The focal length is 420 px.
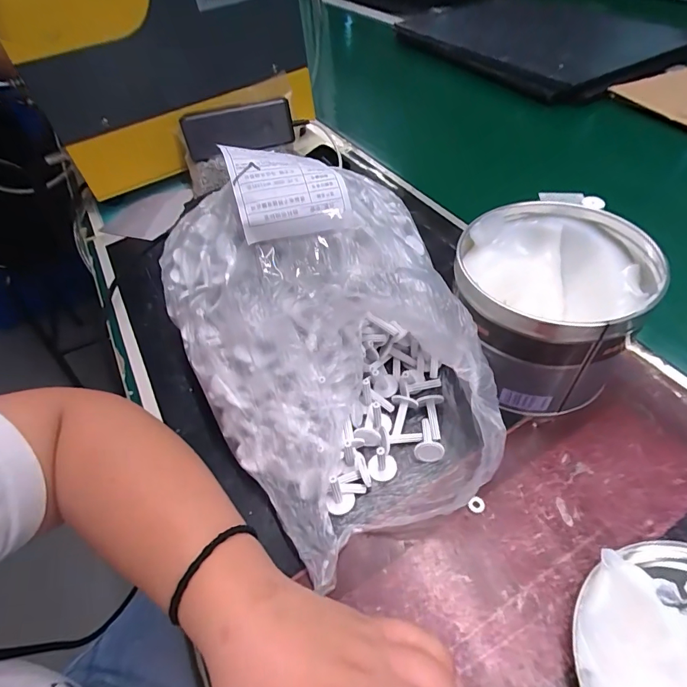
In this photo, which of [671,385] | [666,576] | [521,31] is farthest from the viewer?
[521,31]

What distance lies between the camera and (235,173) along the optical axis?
275mm

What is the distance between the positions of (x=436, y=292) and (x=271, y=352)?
13.0 centimetres

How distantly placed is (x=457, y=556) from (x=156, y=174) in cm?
58.0

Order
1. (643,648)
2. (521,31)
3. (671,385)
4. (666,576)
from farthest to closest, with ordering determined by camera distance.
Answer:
1. (521,31)
2. (671,385)
3. (666,576)
4. (643,648)

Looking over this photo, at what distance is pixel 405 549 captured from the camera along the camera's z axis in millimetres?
267

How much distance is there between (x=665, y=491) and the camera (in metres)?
0.273

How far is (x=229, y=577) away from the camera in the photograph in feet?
0.705

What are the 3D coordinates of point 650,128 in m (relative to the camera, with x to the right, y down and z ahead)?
(0.459, -0.321, 0.626)

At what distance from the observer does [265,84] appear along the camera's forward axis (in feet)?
1.776

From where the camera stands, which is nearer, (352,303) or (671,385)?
(352,303)

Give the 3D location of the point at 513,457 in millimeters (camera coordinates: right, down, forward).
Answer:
(119, 80, 294)

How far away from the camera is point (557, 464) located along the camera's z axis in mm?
290

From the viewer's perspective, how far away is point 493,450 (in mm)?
246

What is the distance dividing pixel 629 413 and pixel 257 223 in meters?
0.300

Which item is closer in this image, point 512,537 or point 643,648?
point 643,648

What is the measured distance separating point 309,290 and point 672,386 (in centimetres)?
28.8

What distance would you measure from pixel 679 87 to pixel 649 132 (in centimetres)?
9.9

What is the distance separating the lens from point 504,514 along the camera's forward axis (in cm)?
27.3

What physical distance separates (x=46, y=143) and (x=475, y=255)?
1.813 feet

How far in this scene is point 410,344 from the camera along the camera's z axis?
1.134 ft

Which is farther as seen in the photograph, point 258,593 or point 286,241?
point 286,241

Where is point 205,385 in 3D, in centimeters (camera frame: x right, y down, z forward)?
(-10.4, 3.2, 31.5)
